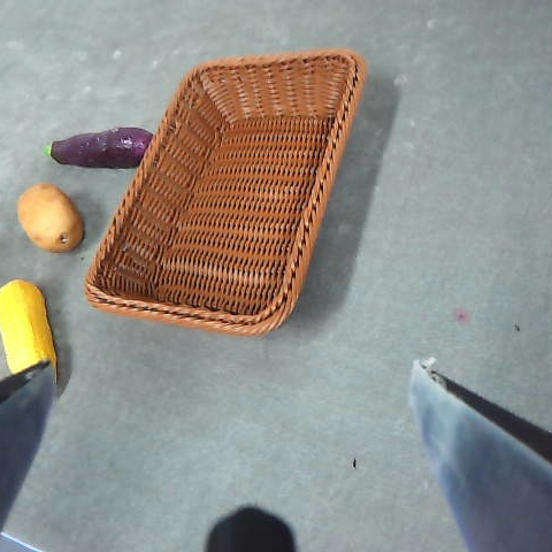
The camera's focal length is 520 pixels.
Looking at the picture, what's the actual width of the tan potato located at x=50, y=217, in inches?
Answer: 2.2 inches
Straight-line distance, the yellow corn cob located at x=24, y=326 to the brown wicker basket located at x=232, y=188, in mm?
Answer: 236 millimeters
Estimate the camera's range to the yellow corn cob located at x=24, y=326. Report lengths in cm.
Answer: 48.2 centimeters
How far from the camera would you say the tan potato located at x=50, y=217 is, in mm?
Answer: 523 millimeters
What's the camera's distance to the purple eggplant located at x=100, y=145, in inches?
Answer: 22.7 inches
